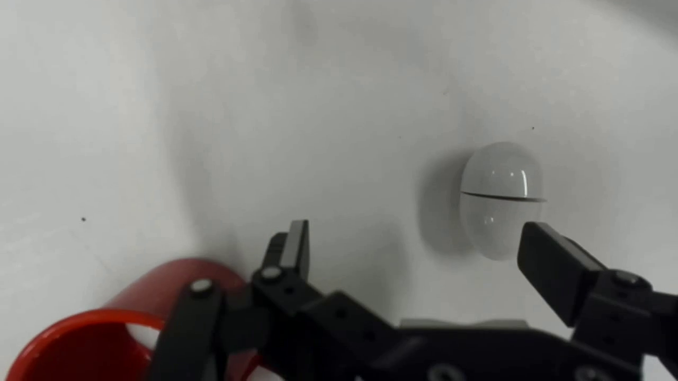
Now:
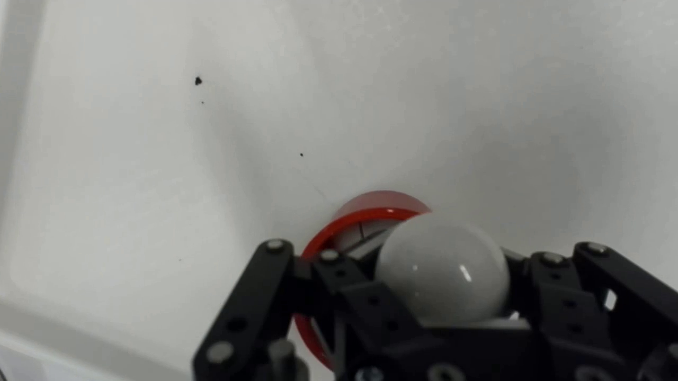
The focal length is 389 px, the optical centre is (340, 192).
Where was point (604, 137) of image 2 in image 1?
[420, 232]
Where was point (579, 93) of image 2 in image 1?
[396, 182]
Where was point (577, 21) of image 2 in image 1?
[397, 106]
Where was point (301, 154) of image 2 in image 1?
[85, 214]
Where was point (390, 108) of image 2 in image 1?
[193, 174]
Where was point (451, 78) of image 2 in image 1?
[262, 148]
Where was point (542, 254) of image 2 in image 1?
on the gripper
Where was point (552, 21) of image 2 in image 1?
[373, 102]
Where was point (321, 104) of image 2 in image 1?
[112, 159]
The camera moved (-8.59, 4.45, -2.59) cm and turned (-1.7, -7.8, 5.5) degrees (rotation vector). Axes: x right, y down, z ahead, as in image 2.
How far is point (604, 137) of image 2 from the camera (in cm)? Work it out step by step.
In image 1: (420, 232)
Lens distortion: small
Without the rotation = (420, 232) rotated by (1.7, 7.8, -5.5) degrees = (480, 211)
Parallax in x = 480 − 604 = -124 px
Pixels from centre = 480 − 340 = 140 px
Depth = (focal length × move right − pixels from centre × move ahead) ÷ parallax = (389 × (-8.59) − 140 × (-2.59)) ÷ (-124) = (-3341.51 − (-362.6)) ÷ (-124) = -2978.91 ÷ (-124) = 24.0 cm
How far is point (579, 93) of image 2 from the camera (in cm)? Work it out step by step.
In image 1: (396, 182)
Lens distortion: small
Without the rotation = (396, 182) rotated by (1.7, 7.8, -5.5) degrees = (450, 162)
Parallax in x = 450 − 579 = -129 px
Pixels from centre = 450 − 340 = 110 px
Depth = (focal length × move right − pixels from centre × move ahead) ÷ parallax = (389 × (-8.59) − 110 × (-2.59)) ÷ (-129) = (-3341.51 − (-284.9)) ÷ (-129) = -3056.61 ÷ (-129) = 23.7 cm
